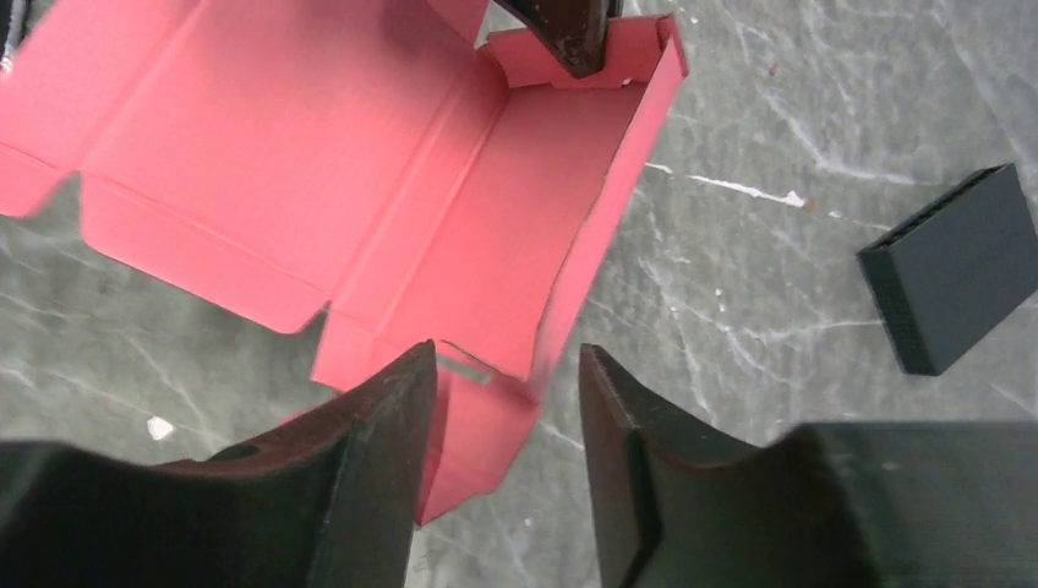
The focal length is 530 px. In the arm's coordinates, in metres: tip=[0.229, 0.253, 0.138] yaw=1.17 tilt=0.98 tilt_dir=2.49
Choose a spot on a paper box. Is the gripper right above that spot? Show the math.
Paper box: at (358, 168)
Where the gripper would land: (489, 354)
Error right in the picture ≈ -0.039 m
Error up in the picture ≈ 0.065 m
Picture right, in the arm's axes = (cos(yaw), sin(yaw)) = (cos(1.17), sin(1.17)) = (0.390, 0.921)
Picture up, in the arm's axes = (-sin(yaw), cos(yaw)) = (-0.921, 0.390)
Move = error right · picture right + error up · picture up = -0.039 · (0.390, 0.921) + 0.065 · (-0.921, 0.390) = (-0.075, -0.011) m
Target = tip + move = (0.229, 0.253) + (-0.075, -0.011) = (0.154, 0.242) m
Length of the move = √((-0.075)² + (-0.011)²) = 0.076 m
Lined up (within 0.02 m)? 0.076 ≥ 0.02, so no
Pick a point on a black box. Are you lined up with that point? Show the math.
Black box: at (949, 268)
Where the gripper would land: (489, 354)
Error right in the picture ≈ 0.366 m
Error up in the picture ≈ 0.049 m
Picture right, in the arm's axes = (cos(yaw), sin(yaw)) = (cos(1.17), sin(1.17)) = (0.390, 0.921)
Picture up, in the arm's axes = (-sin(yaw), cos(yaw)) = (-0.921, 0.390)
Move = error right · picture right + error up · picture up = 0.366 · (0.390, 0.921) + 0.049 · (-0.921, 0.390) = (0.098, 0.356) m
Target = tip + move = (0.229, 0.253) + (0.098, 0.356) = (0.327, 0.609) m
Length of the move = √(0.098² + 0.356²) = 0.369 m
Lined up (within 0.02 m)? 0.369 ≥ 0.02, so no
